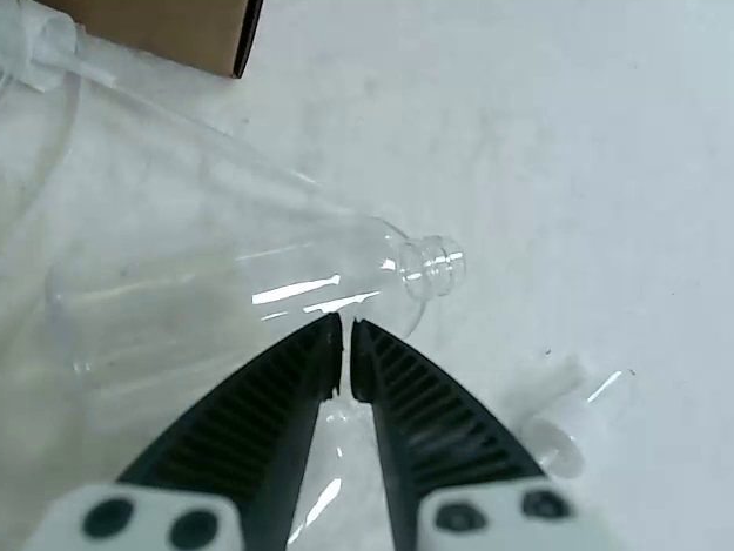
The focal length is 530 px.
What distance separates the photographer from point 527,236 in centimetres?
23.0

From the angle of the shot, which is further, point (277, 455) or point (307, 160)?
point (307, 160)

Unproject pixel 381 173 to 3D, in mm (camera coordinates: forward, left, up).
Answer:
(210, -6, 41)

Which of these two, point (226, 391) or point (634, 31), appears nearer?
point (226, 391)

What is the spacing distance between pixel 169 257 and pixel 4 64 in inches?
3.06

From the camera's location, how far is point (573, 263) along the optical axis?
23.5 cm

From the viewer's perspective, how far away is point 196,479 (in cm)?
8.4

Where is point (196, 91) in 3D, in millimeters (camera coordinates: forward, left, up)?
(193, 61, 67)

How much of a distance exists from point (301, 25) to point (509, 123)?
0.335 ft

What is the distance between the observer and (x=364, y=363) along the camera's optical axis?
0.412ft

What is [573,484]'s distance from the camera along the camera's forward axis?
197 mm

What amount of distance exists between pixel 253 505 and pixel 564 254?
19.1cm

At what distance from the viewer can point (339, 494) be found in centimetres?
16.6

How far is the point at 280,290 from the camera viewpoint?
182mm

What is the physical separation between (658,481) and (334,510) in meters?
0.14

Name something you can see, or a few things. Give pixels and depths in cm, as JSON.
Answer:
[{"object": "uncapped bottle", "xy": [224, 300], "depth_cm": 17.5}]

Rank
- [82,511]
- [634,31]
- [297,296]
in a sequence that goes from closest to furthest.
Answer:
[82,511], [297,296], [634,31]

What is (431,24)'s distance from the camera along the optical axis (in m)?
0.25
